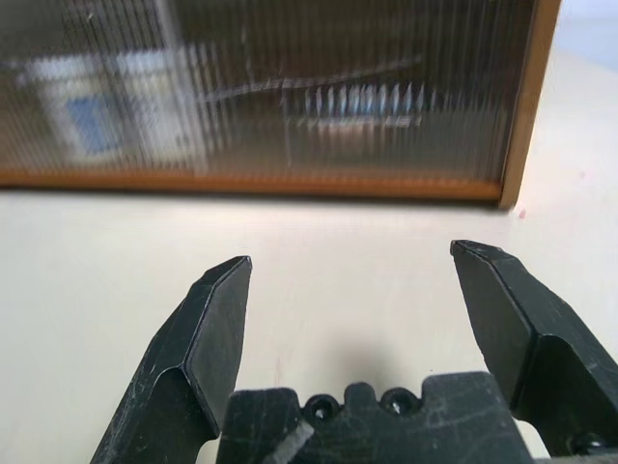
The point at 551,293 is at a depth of 7.3 centimeters.
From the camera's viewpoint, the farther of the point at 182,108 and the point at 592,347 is the point at 182,108.
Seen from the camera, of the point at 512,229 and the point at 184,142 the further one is the point at 184,142.
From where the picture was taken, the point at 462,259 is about 10.1 centimeters away.
